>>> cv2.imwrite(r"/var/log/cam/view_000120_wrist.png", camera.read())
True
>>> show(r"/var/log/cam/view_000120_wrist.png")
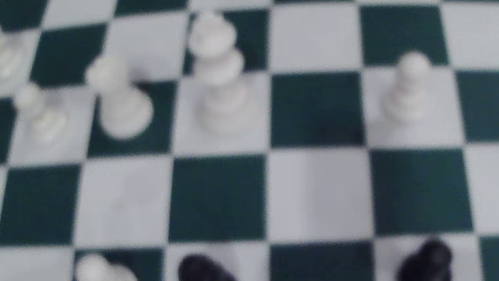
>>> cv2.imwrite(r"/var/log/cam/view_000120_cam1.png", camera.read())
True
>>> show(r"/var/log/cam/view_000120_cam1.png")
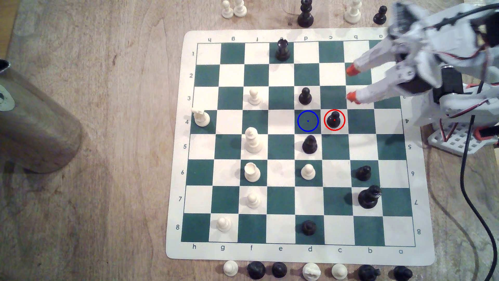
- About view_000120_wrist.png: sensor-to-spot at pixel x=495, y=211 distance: 22.6 cm
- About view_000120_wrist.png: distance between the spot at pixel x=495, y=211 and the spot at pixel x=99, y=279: 13.9 cm
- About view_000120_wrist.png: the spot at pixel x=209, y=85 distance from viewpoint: 22.6 cm
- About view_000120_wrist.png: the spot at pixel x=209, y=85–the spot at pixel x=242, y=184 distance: 4.0 cm
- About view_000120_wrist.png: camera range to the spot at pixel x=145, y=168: 24.9 cm
